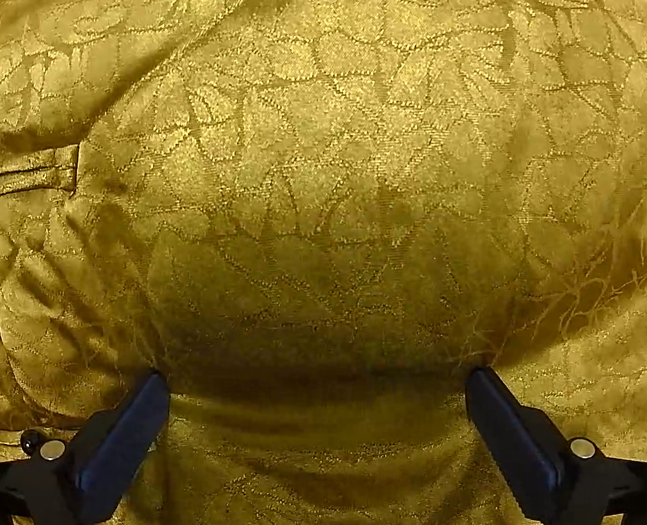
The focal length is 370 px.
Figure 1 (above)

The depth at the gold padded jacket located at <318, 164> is nine centimetres.
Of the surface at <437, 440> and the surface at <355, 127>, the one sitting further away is the surface at <437, 440>.
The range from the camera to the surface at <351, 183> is nine centimetres.
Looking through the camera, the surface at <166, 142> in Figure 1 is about nine centimetres away.
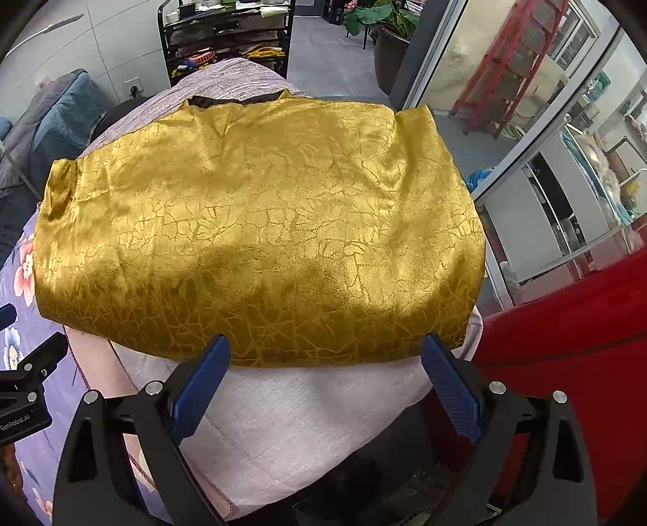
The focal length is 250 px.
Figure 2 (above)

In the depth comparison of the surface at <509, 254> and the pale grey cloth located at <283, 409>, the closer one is the pale grey cloth located at <283, 409>.
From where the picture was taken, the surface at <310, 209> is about nineteen centimetres away.
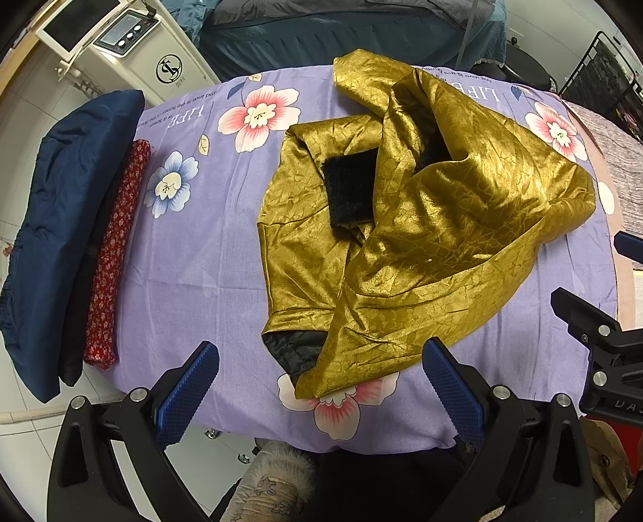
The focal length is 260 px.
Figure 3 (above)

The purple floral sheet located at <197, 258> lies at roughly forty centimetres from the camera.
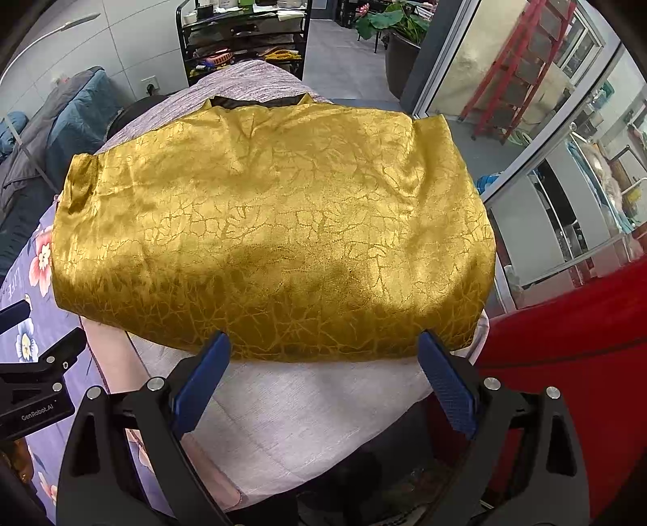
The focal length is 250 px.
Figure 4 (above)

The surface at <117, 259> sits nineteen centimetres from the camera.
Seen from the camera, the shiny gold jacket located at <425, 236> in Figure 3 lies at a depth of nineteen centimetres.
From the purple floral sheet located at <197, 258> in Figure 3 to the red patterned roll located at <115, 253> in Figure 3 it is twenty centimetres.
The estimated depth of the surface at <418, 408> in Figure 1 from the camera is eleven centimetres.
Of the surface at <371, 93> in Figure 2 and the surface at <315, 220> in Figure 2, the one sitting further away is the surface at <371, 93> in Figure 2.
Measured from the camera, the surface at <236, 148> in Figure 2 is twenty centimetres away.
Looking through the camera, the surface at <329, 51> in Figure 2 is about two hundred nineteen centimetres away.
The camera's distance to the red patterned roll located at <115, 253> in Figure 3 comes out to thirty-nine centimetres.
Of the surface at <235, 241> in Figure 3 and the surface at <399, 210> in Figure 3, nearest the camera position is the surface at <399, 210> in Figure 3.
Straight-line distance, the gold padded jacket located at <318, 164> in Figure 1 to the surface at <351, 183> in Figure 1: one centimetre.
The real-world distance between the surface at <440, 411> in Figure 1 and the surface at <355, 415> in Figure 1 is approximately three centimetres.
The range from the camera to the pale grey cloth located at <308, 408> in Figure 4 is twenty-six centimetres.
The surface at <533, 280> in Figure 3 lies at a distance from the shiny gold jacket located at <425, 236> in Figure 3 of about twenty-seven centimetres.
